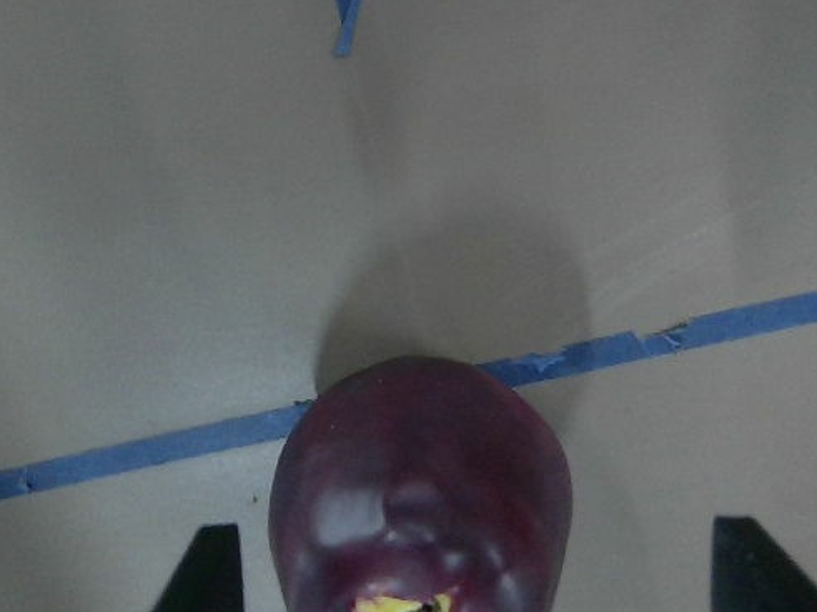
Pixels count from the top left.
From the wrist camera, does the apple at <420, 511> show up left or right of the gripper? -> left
